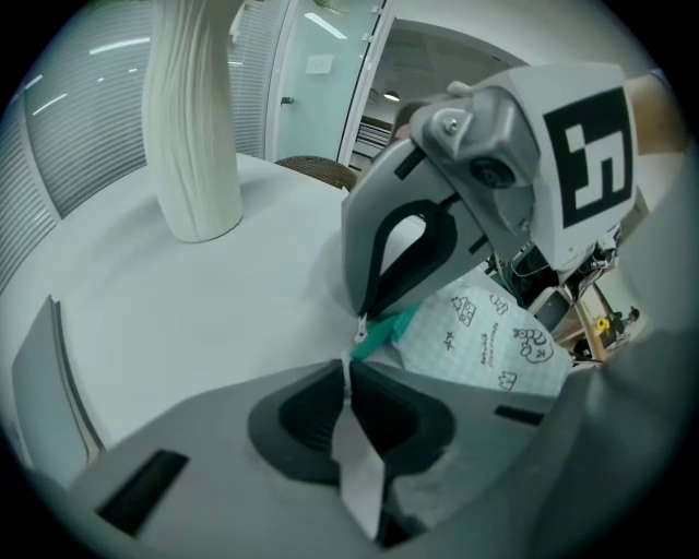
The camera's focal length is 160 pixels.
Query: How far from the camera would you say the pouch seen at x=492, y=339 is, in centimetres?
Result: ~11.6 centimetres.
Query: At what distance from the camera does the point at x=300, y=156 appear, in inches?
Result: ~26.0 inches.
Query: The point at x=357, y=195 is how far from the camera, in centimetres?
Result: ~9.1 centimetres.
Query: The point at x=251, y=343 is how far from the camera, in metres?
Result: ~0.101 metres.
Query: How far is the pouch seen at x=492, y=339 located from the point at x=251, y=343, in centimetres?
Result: ~19.8 centimetres.
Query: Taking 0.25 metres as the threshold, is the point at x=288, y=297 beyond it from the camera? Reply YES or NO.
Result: NO.
